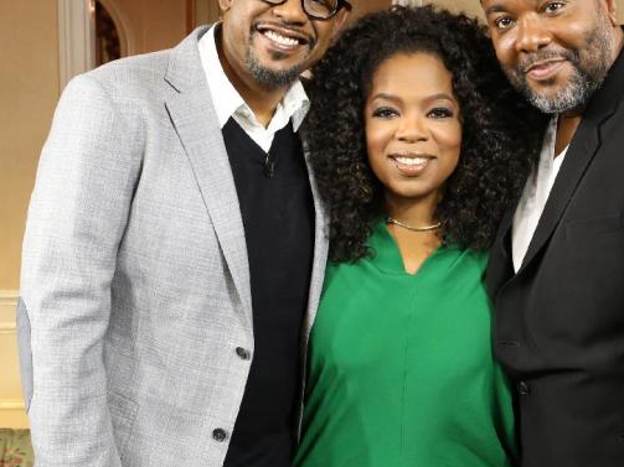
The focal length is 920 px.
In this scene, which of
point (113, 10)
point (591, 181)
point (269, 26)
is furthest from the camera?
point (113, 10)

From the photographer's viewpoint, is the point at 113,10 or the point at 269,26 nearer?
the point at 269,26

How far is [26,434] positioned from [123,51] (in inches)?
253

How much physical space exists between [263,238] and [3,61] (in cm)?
386

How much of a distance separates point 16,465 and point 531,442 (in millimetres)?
1433

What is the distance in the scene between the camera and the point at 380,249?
1.81m

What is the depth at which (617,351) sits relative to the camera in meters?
1.38

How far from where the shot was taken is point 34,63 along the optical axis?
506 centimetres

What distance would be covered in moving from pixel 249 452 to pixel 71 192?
22.7 inches

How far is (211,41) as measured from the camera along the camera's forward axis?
173 centimetres

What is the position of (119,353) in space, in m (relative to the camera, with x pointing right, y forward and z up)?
(-0.32, 1.59, -0.20)

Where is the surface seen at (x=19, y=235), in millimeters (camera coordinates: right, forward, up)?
(-1552, 5146, -13)

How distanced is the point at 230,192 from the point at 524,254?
526 mm

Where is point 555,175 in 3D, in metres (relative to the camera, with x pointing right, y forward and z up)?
(0.44, 1.63, 0.11)

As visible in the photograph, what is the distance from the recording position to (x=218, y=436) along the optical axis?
159 centimetres

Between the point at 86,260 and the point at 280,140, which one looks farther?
the point at 280,140

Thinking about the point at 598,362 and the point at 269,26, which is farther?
the point at 269,26

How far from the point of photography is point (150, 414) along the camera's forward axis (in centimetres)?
159

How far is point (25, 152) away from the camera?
512 cm

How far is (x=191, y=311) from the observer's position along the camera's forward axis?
5.11 feet

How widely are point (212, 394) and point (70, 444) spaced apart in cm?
24

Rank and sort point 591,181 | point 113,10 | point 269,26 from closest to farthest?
point 591,181 → point 269,26 → point 113,10

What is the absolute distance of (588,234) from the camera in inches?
54.1
